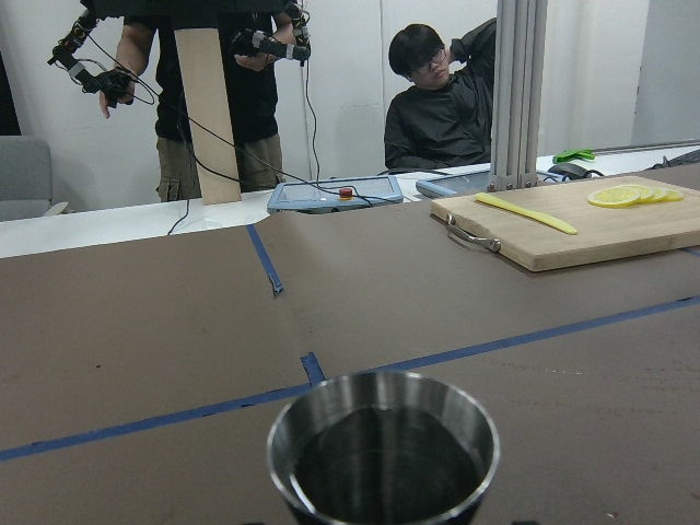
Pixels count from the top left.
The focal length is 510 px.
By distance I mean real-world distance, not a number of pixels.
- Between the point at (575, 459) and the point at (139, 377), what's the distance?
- Roughly 28 cm
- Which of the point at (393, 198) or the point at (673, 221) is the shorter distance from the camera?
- The point at (673, 221)
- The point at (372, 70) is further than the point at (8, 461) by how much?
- Roughly 229 cm
